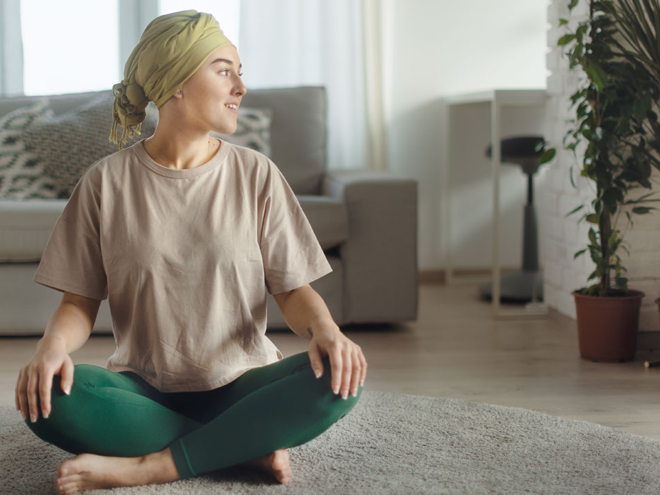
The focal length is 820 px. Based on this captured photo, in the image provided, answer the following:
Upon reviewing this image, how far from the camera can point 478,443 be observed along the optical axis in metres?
1.68

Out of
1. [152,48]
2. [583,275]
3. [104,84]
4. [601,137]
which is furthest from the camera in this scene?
[104,84]

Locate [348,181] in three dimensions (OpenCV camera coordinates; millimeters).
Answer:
(61, -223, 2774)

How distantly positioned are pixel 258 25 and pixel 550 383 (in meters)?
2.11

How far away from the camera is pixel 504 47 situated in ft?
12.5

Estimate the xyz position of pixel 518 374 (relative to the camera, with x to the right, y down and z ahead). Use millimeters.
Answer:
(519, 351, 2284)

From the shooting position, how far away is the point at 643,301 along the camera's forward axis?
257 cm

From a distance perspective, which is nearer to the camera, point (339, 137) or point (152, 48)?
point (152, 48)

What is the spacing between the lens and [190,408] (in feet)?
4.75

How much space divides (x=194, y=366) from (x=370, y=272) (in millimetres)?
1394

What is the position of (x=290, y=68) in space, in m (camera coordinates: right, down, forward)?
(-0.18, -0.79, 3.61)

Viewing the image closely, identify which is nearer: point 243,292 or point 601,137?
point 243,292

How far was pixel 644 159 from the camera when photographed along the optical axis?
2374mm

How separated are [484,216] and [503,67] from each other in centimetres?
70

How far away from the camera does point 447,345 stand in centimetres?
262

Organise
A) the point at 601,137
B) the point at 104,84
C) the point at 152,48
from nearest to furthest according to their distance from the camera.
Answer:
the point at 152,48 < the point at 601,137 < the point at 104,84

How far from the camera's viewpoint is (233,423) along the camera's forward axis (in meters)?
1.33

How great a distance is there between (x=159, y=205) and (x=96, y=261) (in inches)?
5.8

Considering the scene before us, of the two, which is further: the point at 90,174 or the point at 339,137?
the point at 339,137

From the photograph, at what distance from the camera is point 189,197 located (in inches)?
55.6

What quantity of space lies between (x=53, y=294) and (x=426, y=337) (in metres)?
1.24

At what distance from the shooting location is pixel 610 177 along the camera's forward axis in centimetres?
240

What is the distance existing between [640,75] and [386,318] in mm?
1083
